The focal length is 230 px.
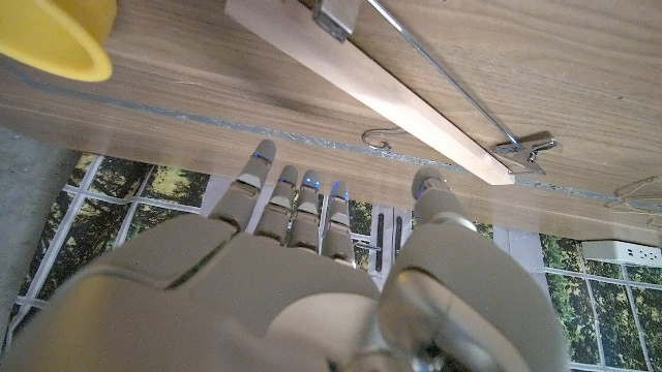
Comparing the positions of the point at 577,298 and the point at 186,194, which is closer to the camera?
the point at 186,194

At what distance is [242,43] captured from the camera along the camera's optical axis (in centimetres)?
17.2

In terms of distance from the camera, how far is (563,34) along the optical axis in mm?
135

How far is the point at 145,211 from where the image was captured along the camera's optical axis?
482 mm

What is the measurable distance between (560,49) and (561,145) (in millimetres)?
136

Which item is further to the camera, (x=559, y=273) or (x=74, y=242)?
(x=559, y=273)

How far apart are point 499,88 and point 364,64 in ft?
0.358

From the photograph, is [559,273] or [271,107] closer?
[271,107]

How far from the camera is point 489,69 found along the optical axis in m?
0.164

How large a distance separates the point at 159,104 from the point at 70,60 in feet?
0.420

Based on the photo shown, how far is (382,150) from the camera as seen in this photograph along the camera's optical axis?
295 mm

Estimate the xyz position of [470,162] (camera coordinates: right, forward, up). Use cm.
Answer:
(15.3, 26.1, 3.3)

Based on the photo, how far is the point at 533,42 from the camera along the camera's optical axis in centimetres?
14.1

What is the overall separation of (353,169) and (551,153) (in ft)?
0.798

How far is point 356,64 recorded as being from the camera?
15.5 cm

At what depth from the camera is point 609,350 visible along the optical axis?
1.887 feet

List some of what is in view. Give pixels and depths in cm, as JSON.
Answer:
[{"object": "stick", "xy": [362, 83], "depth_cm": 16.7}]

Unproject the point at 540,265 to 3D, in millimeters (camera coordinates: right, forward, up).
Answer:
(543, 609, -174)
